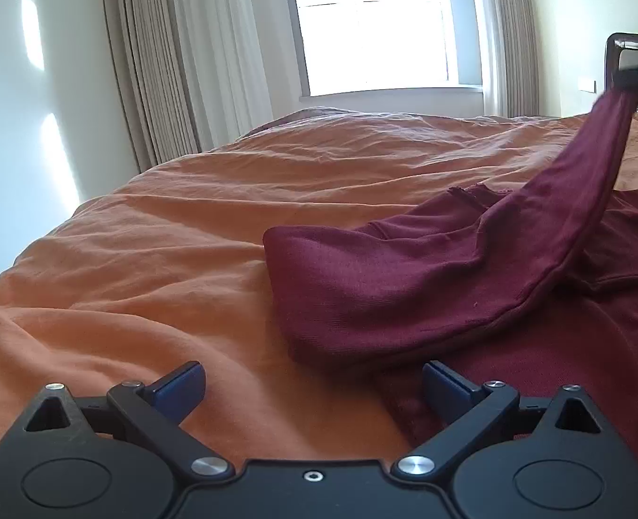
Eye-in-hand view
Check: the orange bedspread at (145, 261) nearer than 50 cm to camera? yes
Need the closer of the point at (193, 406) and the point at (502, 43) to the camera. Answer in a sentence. Looking at the point at (193, 406) and the point at (502, 43), the camera sits closer to the point at (193, 406).
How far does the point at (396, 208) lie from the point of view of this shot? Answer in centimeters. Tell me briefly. The depth at the point at (396, 208) is 34.3 cm.
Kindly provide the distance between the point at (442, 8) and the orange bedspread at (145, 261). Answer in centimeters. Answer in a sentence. The Euclidean distance from the point at (442, 8) to the orange bedspread at (145, 261) measures 345.3 cm.
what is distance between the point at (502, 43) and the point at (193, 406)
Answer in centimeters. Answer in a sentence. A string stretched from the point at (502, 43) to the point at (193, 406) would measure 283.9 cm.
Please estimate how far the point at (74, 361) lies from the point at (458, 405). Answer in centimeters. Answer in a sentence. The distance of the point at (74, 361) from the point at (458, 405) is about 18.5 cm.
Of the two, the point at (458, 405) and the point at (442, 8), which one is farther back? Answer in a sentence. In terms of distance to the camera, between the point at (458, 405) and the point at (442, 8) the larger belongs to the point at (442, 8).
